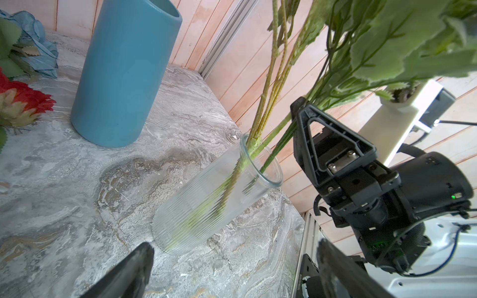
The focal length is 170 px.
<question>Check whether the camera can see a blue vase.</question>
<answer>yep</answer>
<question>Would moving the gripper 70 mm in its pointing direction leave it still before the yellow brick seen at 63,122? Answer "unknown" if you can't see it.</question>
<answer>unknown</answer>
